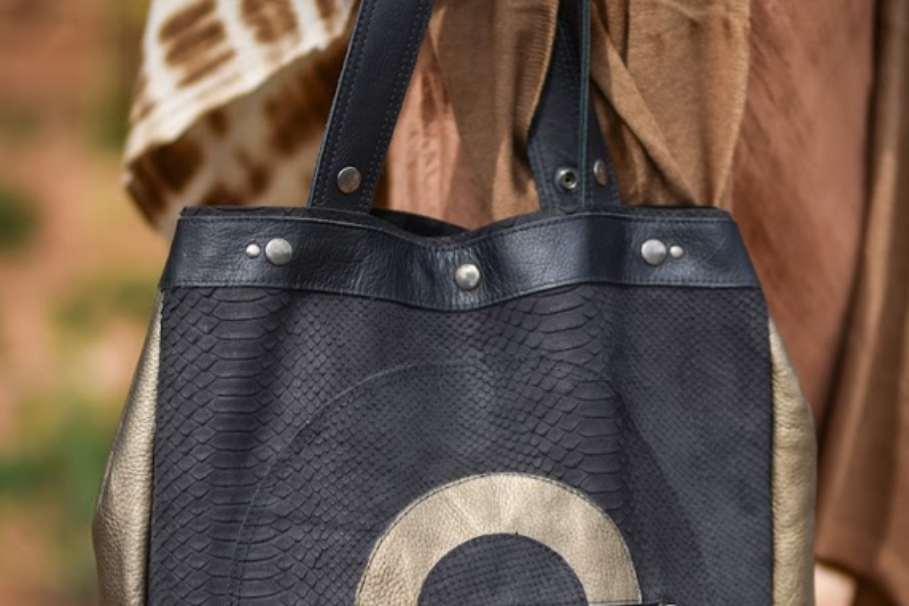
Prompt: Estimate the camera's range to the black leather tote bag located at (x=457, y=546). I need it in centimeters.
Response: ~141.3 centimeters

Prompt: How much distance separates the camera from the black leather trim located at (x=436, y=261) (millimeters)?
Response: ~1429 millimeters

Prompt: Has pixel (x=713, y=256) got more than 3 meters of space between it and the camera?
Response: No

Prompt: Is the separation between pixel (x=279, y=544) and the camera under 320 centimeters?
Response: Yes

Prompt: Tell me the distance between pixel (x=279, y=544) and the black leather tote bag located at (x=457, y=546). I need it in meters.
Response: ~0.091 meters

